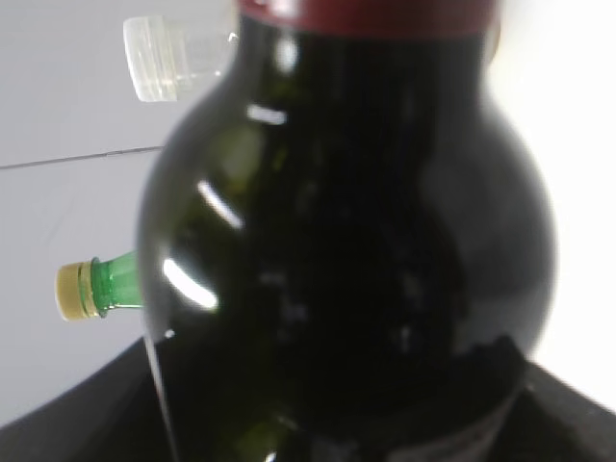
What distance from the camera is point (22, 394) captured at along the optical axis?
0.502m

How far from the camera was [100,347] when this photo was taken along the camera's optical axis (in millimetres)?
500

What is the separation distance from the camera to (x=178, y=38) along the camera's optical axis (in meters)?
0.232

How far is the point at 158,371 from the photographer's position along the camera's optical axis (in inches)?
3.56

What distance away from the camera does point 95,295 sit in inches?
9.86

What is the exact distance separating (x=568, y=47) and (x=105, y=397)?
0.677 ft

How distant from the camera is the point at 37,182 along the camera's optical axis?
16.82 inches

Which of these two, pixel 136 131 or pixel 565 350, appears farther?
pixel 136 131

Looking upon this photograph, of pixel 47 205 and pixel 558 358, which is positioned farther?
pixel 47 205

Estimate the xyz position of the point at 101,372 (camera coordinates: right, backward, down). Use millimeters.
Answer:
(-38, -87, 28)

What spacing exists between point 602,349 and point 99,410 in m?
0.204

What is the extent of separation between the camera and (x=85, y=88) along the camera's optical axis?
0.405 m

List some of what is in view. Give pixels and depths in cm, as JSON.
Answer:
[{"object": "white cap", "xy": [163, 58], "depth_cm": 23.0}]

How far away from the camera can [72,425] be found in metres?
0.069

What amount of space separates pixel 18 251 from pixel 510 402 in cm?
47.6

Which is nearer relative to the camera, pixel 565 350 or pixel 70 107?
pixel 565 350

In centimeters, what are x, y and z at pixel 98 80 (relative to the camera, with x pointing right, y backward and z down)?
(-18.0, -40.5, -11.7)

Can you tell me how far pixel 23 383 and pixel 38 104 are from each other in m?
0.294
